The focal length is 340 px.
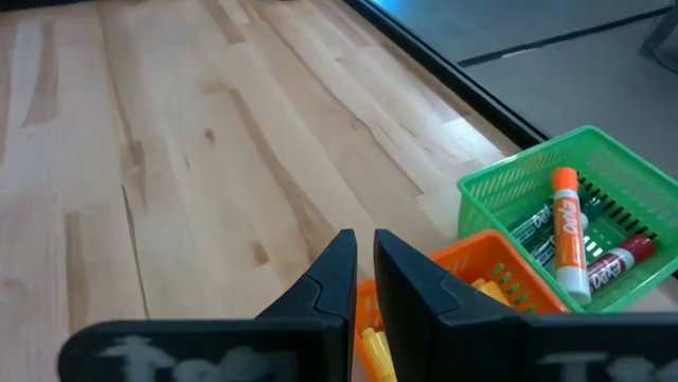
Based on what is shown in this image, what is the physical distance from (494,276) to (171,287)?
215 mm

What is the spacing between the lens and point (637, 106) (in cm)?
192.3

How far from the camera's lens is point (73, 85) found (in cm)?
37.6

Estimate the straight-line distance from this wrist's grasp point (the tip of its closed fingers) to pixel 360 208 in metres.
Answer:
0.181

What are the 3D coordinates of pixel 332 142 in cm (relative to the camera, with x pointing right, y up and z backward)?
(-0.5, 4.5, -34.1)

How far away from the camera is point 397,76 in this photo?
0.423 meters

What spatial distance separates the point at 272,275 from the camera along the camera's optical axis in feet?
0.812

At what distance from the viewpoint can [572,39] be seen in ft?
7.969

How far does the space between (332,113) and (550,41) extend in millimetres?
2689

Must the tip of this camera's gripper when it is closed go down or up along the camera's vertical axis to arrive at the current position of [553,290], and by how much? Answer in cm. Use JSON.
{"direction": "down", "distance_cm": 3.8}

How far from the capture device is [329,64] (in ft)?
1.420

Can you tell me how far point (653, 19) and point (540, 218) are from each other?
3.670m

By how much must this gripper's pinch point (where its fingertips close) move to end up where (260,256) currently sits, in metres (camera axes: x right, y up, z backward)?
(-0.068, -0.032, -0.148)

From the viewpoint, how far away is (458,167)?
0.327 metres

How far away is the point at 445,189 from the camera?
30.9 cm

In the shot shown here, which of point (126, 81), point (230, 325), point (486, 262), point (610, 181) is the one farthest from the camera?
point (126, 81)

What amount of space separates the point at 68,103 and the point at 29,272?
0.201m

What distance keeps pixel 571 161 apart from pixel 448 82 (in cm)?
16.9

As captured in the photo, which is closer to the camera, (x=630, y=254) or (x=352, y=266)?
(x=352, y=266)

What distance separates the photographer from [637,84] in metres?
2.074

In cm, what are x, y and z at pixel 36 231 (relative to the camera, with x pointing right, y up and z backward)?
(-22.8, -3.3, -25.9)

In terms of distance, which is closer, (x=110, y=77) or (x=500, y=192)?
(x=500, y=192)

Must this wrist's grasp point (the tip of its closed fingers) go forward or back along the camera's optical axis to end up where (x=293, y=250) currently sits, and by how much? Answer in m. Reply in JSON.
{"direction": "forward", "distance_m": 0.152}

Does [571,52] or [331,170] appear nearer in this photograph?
[331,170]

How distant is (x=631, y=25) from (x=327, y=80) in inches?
132.53

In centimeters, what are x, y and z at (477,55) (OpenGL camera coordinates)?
(90.4, 85.4, -220.6)

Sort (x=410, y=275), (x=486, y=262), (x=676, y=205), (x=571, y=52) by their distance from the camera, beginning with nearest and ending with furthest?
(x=410, y=275), (x=486, y=262), (x=676, y=205), (x=571, y=52)
